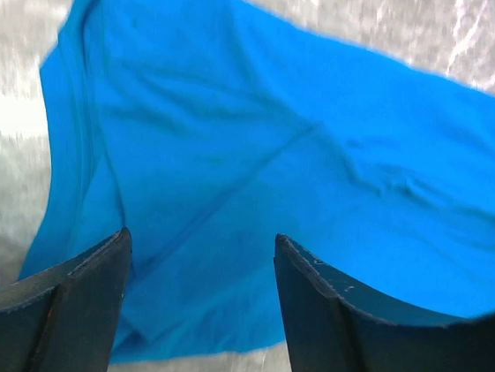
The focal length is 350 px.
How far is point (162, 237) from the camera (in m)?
0.20
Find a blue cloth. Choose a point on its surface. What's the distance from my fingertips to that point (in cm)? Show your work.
Where the fingertips would meet: at (202, 240), depth ~ 14.9 cm
Blue cloth: at (215, 126), depth ~ 20.3 cm
Forward = object depth - fingertip depth = 20.3 - 14.9 = 5.4 cm
Right of the fingertips ~ 0.6 cm
Down from the fingertips ~ -6.0 cm
Distance = sqrt(forward**2 + right**2 + down**2) = sqrt(5.4**2 + 0.6**2 + (-6.0)**2) = 8.1 cm
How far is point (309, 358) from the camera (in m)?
0.10
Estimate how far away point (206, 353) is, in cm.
21.6
